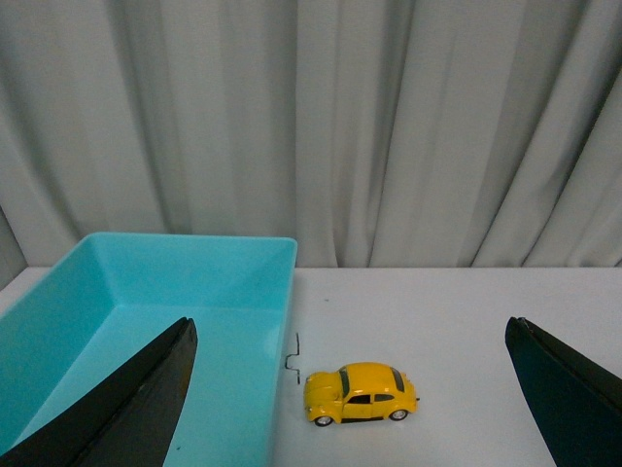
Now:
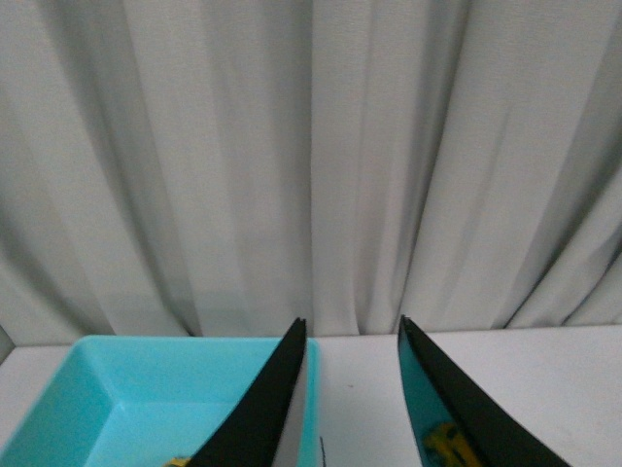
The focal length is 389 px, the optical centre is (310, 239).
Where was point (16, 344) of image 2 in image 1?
[28, 264]
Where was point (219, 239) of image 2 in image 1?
[216, 156]
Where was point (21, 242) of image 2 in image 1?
[46, 155]
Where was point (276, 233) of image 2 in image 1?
[265, 153]
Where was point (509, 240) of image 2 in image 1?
[465, 169]
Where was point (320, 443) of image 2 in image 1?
[295, 341]
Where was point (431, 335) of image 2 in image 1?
[402, 269]
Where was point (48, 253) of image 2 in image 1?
[67, 166]
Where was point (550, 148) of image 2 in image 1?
[493, 80]
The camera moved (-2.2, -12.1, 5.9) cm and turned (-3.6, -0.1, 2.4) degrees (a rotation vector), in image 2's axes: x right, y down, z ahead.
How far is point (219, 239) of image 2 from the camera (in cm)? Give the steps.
Same point in image 1: (216, 156)
Lens distortion: small
Corrected for the turn = (216, 156) rotated by (3.6, 0.1, -2.4) degrees = (211, 134)
Shift in y = 134 − 239 = -105 px
Pixels from centre = 134 − 239 = -105 px
Depth = (focal length × move down − pixels from centre × move ahead) / shift = (389 × (-12.1) − (-105) × 5.9) / (-105) = (-4706.9 − (-619.5)) / (-105) = -4087.4 / (-105) = 38.9 cm
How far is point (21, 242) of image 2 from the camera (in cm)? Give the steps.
Same point in image 1: (46, 155)
Lens distortion: small
Corrected for the turn = (46, 155) rotated by (3.6, 0.1, -2.4) degrees = (39, 141)
Shift in y = 141 − 242 = -101 px
Pixels from centre = 141 − 239 = -98 px
Depth = (focal length × move down − pixels from centre × move ahead) / shift = (389 × (-12.1) − (-98) × 5.9) / (-101) = (-4706.9 − (-578.2)) / (-101) = -4128.7 / (-101) = 40.9 cm
